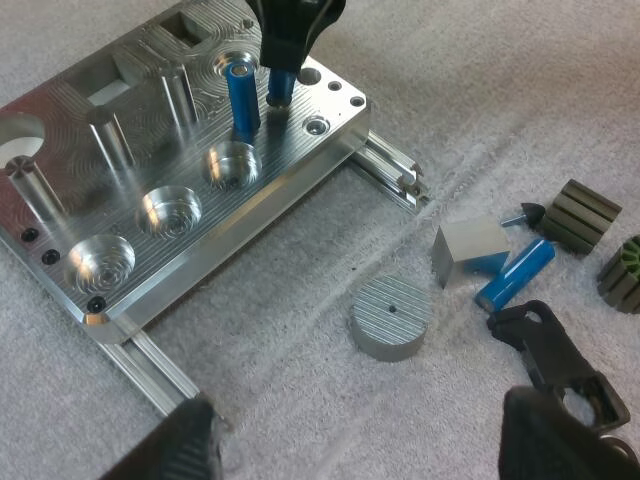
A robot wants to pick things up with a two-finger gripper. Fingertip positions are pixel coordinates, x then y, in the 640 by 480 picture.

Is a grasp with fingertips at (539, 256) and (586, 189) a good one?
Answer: Yes

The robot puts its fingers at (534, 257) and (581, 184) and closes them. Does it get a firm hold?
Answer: Yes

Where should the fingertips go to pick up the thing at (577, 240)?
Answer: [[552, 192], [617, 229]]

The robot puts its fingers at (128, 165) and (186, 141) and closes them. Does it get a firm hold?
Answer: No

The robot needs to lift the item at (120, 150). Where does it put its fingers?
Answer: [[85, 160], [145, 139]]

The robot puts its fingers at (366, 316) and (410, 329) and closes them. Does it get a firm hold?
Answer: No

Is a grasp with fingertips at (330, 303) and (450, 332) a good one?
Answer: Yes

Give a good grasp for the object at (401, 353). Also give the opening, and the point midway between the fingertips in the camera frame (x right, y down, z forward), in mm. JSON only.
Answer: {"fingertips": [[336, 310], [441, 336]], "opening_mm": 71, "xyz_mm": [37, 48, 403]}

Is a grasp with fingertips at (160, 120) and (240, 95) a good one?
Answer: No

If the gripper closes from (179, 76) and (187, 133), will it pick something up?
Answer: Yes

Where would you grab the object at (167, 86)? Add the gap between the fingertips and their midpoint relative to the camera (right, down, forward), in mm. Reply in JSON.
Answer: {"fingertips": [[140, 116], [221, 94]], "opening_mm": 56, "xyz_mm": [-102, -99, 414]}

